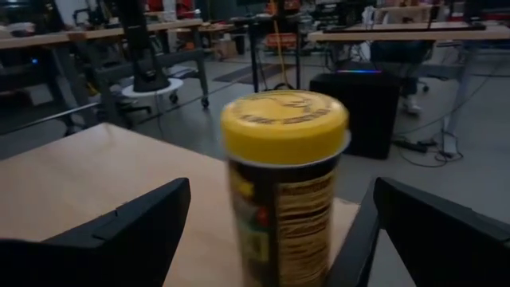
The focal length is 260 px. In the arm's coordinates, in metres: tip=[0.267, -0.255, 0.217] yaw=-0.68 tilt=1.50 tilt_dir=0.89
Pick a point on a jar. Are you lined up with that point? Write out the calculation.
Jar: at (284, 183)
Going straight down, the gripper lands at: (282, 188)
Gap right in the image ≈ -0.001 m
Gap up in the image ≈ -0.013 m
Image right, in the arm's axes = (cos(yaw), sin(yaw)) = (cos(-0.68), sin(-0.68)) = (0.778, -0.629)
Image up, in the arm's axes = (-sin(yaw), cos(yaw)) = (0.629, 0.778)
Move = gap right × image right + gap up × image up = -0.001 × (0.778, -0.629) + (-0.013) × (0.629, 0.778) = (-0.009, -0.009) m
Goal = tip + move = (0.267, -0.255) + (-0.009, -0.009) = (0.258, -0.264) m
Length of the move = √((-0.009)² + (-0.009)²) = 0.013 m
Lined up (within 0.02 m)? 0.013 < 0.02, so yes
